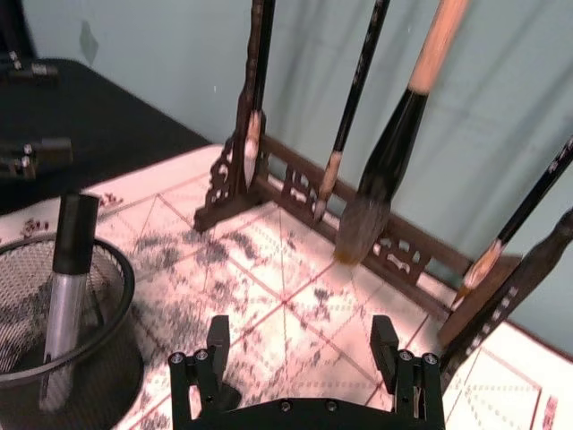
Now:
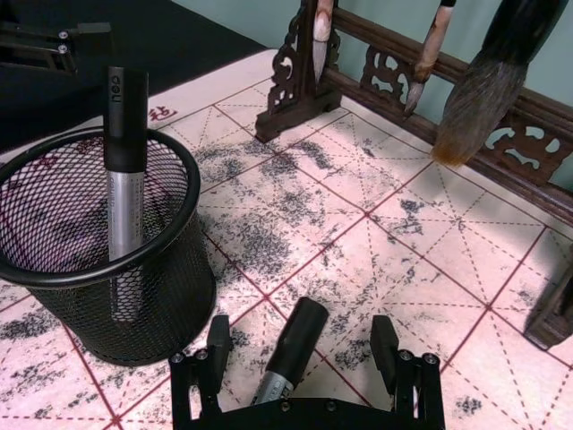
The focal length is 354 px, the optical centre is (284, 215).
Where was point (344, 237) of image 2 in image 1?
[263, 323]
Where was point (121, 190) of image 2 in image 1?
[65, 290]
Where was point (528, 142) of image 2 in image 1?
[401, 252]
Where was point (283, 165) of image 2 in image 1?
[216, 254]
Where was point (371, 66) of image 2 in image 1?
[289, 180]
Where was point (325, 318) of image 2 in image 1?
[239, 400]
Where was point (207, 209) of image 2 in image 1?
[142, 295]
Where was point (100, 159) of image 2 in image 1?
[48, 257]
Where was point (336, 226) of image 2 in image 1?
[256, 312]
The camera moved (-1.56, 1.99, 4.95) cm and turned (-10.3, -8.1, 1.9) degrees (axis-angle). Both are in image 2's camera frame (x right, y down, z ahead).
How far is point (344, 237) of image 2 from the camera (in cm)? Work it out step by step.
Same point in image 1: (263, 323)
Lens distortion: small
With the camera's turn undone = (263, 323) rotated by (10.3, 8.1, -1.9) degrees = (316, 256)
Disparity in x = 316 - 344 = -28 px
Pixels from centre = 316 - 284 = 32 px
Depth = (focal length * move right - pixels from centre * move ahead) / disparity = (354 * (-1.56) - 32 * 4.95) / (-28) = (-552.24 - 158.4) / (-28) = -710.64 / (-28) = 25.4 cm
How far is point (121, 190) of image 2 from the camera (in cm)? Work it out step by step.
Same point in image 1: (65, 290)
Lens distortion: small
With the camera's turn undone = (65, 290) rotated by (10.3, 8.1, -1.9) degrees = (134, 228)
Disparity in y = 228 - 190 = 38 px
Pixels from centre = 228 - 215 = 13 px
Depth = (focal length * move down - pixels from centre * move ahead) / disparity = (354 * 1.99 - 13 * 4.95) / 38 = (704.46 - 64.35) / 38 = 640.11 / 38 = 16.8 cm
